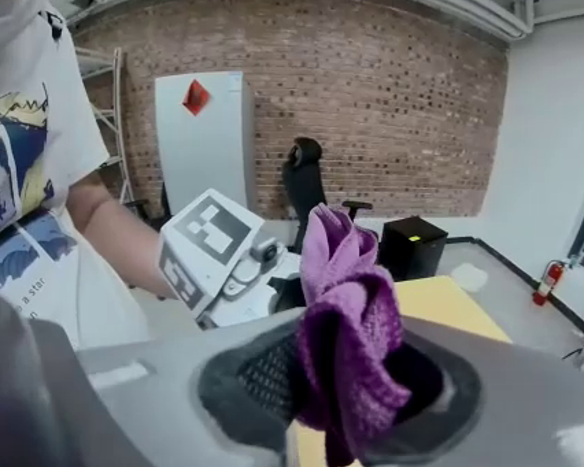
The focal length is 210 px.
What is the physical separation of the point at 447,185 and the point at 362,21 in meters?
1.842

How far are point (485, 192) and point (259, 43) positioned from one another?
2.878m

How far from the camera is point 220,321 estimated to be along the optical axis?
15.5 cm

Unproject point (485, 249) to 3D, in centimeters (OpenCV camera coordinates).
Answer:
(229.7, 27.1, 180.4)

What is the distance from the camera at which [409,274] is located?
141.9cm

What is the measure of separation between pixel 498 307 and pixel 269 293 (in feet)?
6.789

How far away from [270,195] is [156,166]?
1.112 m

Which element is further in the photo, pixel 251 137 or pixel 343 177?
pixel 343 177

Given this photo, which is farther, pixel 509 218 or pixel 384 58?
pixel 509 218

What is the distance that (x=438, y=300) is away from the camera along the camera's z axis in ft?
1.850

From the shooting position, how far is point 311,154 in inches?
49.80

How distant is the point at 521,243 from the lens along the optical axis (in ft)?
4.264

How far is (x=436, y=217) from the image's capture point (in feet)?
6.420

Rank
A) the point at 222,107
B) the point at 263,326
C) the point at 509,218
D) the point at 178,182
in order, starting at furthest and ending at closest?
the point at 509,218 > the point at 178,182 > the point at 222,107 > the point at 263,326

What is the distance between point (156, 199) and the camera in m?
1.948

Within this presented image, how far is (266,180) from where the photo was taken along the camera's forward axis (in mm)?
1853

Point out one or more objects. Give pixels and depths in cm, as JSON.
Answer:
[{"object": "bunched cloth", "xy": [346, 337], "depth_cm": 6.7}]

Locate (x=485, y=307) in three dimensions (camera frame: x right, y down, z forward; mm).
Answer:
(1559, 689, 1211)
